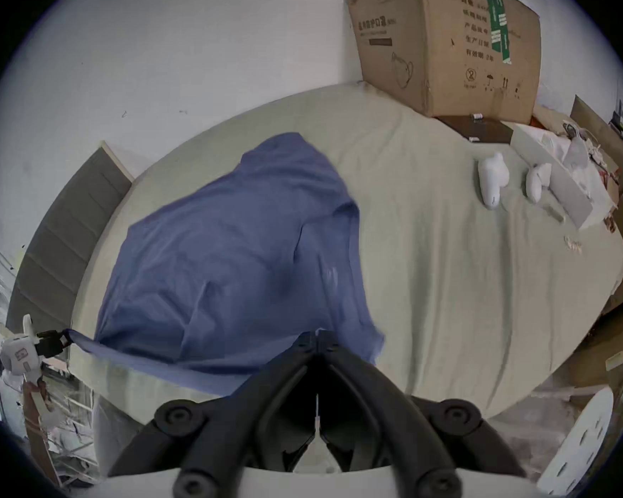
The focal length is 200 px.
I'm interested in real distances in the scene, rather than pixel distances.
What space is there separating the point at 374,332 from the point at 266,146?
0.490 metres

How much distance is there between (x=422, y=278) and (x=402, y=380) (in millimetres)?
114

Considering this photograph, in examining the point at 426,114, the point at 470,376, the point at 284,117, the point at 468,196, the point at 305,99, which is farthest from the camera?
the point at 305,99

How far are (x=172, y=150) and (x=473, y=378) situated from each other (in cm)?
142.7

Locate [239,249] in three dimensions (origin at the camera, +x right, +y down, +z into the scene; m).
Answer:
(-0.112, 0.000, 0.300)

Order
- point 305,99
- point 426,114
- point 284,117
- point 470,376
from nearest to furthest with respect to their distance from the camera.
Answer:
point 470,376, point 426,114, point 284,117, point 305,99

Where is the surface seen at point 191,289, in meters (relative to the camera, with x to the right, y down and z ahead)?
(-0.193, 0.065, 0.283)

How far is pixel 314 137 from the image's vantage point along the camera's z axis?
0.442 metres

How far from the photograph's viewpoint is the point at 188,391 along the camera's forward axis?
7.64 inches

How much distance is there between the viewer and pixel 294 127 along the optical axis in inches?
20.21

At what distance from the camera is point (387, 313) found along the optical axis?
0.652 ft

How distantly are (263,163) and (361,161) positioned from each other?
0.221 metres

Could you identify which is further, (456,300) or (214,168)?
(214,168)

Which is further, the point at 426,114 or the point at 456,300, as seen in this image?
the point at 426,114

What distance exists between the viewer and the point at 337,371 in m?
0.070

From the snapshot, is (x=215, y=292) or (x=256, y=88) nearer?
(x=215, y=292)

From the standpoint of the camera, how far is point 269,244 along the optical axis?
28.9 cm

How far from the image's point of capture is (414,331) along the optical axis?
0.592 feet

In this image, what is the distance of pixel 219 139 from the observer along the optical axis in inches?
26.15

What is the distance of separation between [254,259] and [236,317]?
3.34 inches

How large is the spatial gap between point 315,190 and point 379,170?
0.119 metres

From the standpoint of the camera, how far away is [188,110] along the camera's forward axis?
75.4 cm

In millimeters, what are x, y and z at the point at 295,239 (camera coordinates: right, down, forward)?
(-22, -14, 281)
